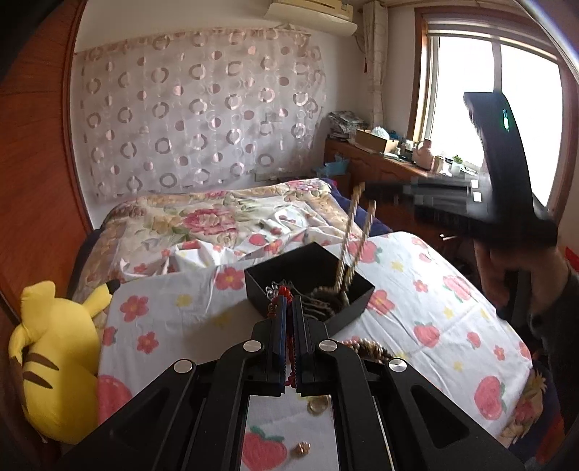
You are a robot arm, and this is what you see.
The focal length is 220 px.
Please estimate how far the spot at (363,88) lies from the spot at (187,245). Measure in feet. 7.5
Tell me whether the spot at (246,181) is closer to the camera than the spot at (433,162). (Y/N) N
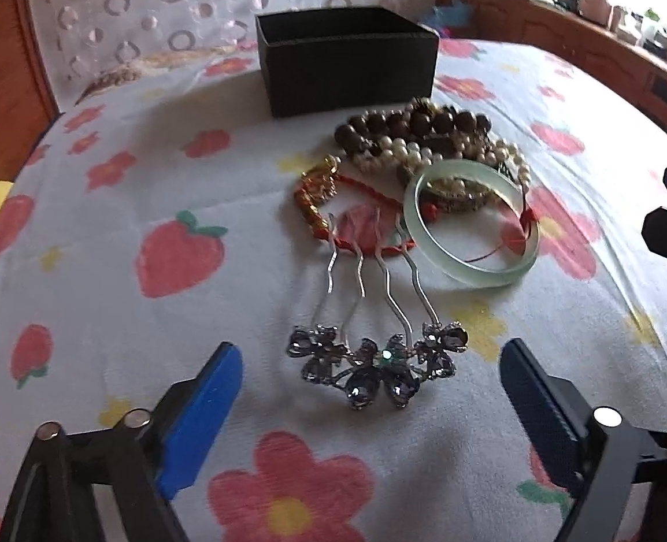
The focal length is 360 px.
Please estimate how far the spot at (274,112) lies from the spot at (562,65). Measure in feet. 1.4
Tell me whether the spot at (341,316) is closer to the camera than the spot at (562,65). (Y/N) Y
